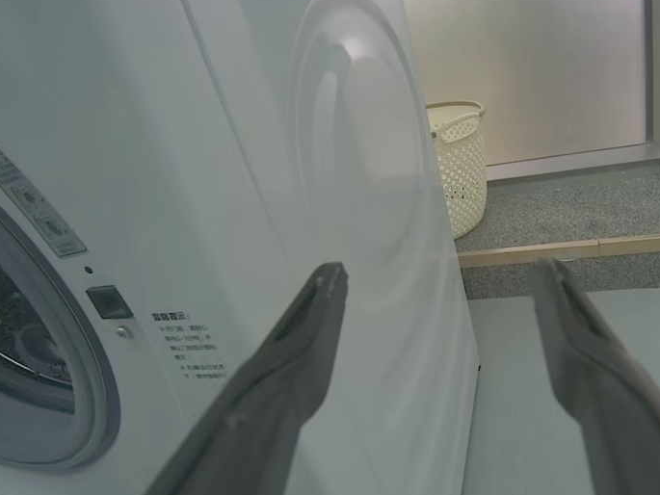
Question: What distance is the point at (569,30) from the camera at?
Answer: Close to 0.952 m.

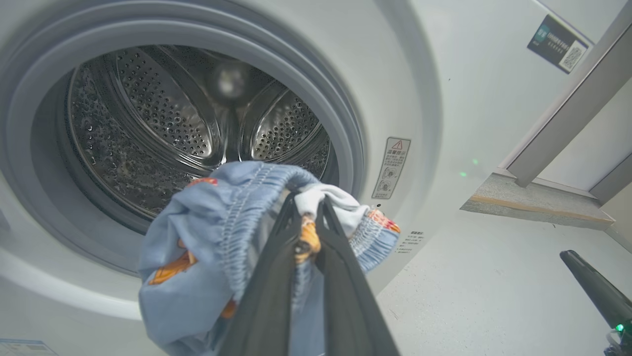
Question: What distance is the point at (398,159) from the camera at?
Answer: Close to 0.249 m.

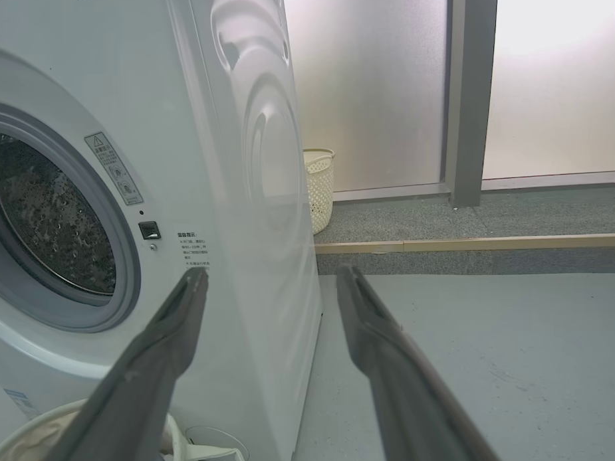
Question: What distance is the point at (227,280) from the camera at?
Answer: Close to 0.361 m.

